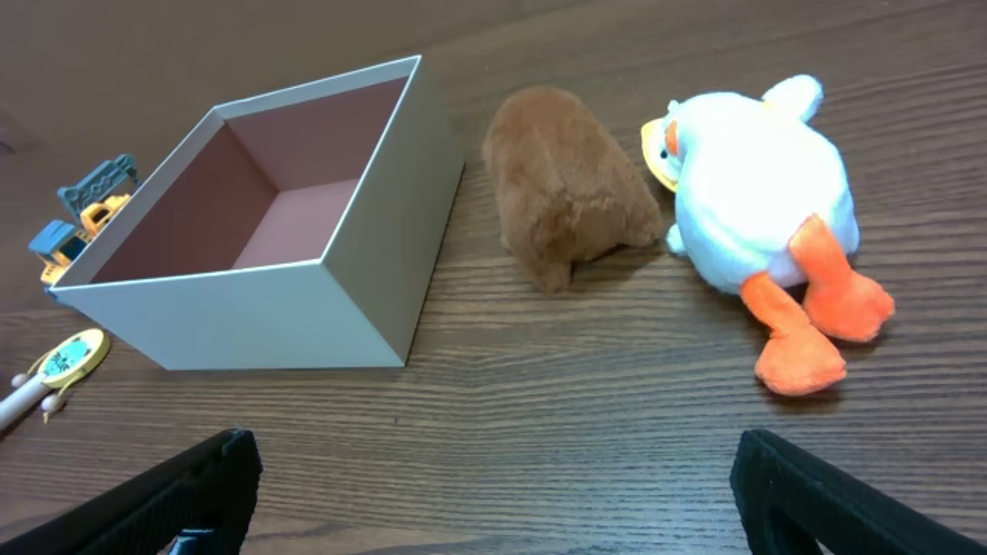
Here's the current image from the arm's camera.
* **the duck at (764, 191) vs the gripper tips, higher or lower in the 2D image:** higher
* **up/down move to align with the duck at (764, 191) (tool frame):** 1.6 centimetres up
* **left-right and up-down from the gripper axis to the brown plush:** 3.7 centimetres to the right, 1.1 centimetres up
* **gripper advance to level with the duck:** 13.5 centimetres
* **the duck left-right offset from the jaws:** 11.5 centimetres to the right
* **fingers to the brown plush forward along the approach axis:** 16.8 centimetres
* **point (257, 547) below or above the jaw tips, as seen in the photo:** below
